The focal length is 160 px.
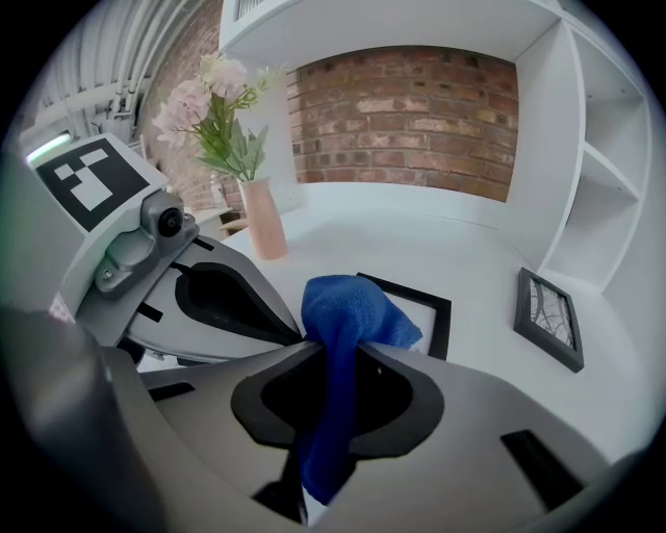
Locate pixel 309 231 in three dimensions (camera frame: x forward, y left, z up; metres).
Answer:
(0.352, 0.072, 0.078)

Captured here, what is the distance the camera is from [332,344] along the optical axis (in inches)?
3.90

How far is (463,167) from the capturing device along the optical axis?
1.203ft

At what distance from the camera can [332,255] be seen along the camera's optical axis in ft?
0.854

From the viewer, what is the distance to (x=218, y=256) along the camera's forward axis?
97mm

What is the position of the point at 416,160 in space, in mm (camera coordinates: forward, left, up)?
(418, -241, 333)

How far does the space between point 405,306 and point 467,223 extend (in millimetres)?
409

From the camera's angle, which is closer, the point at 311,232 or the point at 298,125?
the point at 311,232

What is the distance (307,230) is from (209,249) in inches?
10.66

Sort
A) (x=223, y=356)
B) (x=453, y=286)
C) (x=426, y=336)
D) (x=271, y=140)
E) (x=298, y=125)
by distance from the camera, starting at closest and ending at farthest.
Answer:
1. (x=223, y=356)
2. (x=426, y=336)
3. (x=453, y=286)
4. (x=271, y=140)
5. (x=298, y=125)

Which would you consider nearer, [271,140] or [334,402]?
[334,402]

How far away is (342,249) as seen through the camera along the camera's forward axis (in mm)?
277

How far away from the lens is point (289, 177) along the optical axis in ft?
1.651

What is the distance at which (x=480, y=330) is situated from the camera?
0.127 metres

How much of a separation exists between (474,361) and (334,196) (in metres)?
0.549

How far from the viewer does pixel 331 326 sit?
104mm

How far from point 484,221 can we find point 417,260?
13.65 inches

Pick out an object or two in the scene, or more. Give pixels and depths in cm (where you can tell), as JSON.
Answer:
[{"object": "white table", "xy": [489, 245]}, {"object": "blue cloth", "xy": [349, 303], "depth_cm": 11.0}]
